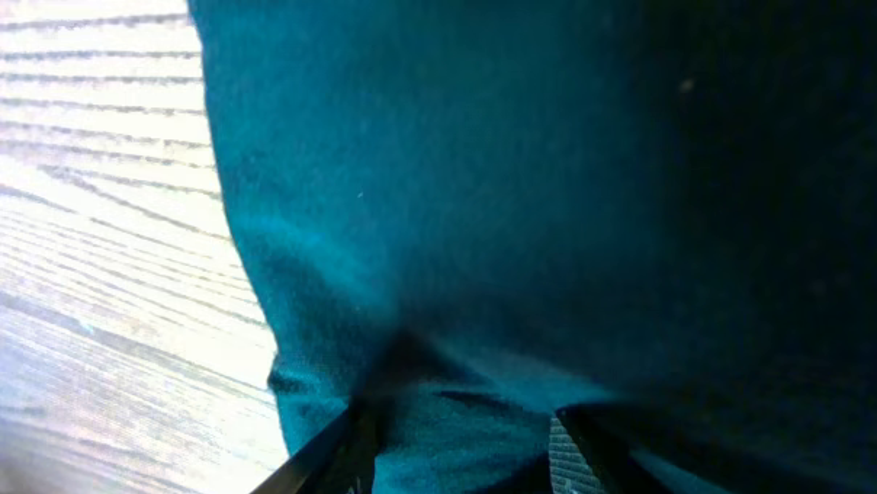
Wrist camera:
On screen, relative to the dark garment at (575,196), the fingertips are lower.
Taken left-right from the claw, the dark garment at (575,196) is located 23 millimeters to the right.
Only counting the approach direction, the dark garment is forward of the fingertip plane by 19 millimeters.
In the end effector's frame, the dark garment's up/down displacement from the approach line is 43 millimeters up.
